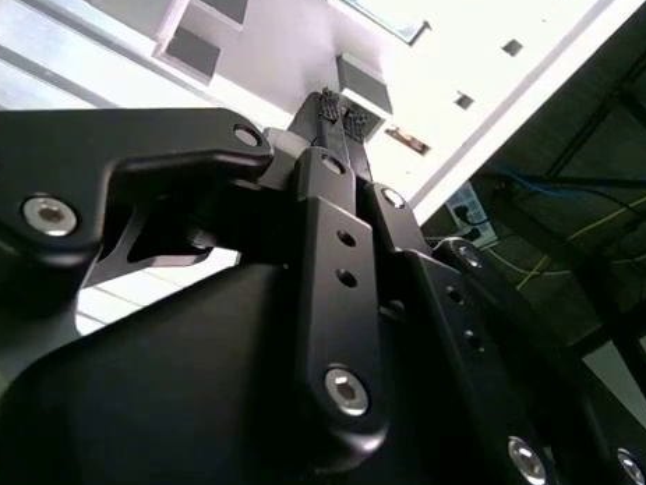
Estimate depth: the spot at pixel [182, 315].
=> 7.9 cm
How far into the scene is the spot at pixel [303, 229], counting from the camera?
=> 10.2 cm
Tell me how far into the scene the spot at pixel [314, 36] sits, measured from the camera.
=> 30.9 cm
Give me the depth of the spot at pixel [452, 225].
=> 144.2 cm
distance from the spot at pixel [314, 36] to the spot at pixel [303, 229]?
=> 23.5 cm
The spot at pixel [382, 202] is how far from the camera?
=> 13.5 cm
What depth does the camera see the spot at pixel [103, 154] at?
=> 9.1 cm
